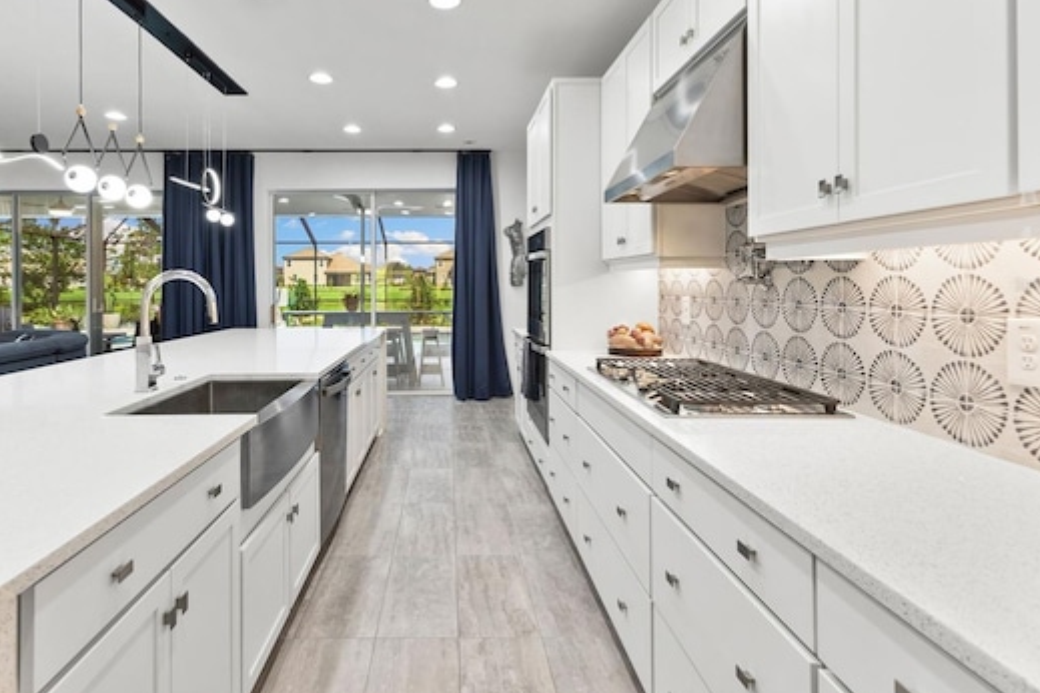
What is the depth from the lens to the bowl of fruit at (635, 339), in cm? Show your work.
Edge pixels: (607, 339), (662, 339)
Real size parallel to the image plane ≈ 29.0 cm
Size in pixels = 662 − 607 = 55 px
Focal length ≈ 530 px
Depth = focal length × real size / size in pixels = 530 × 29.0 / 55 = 279.5 cm
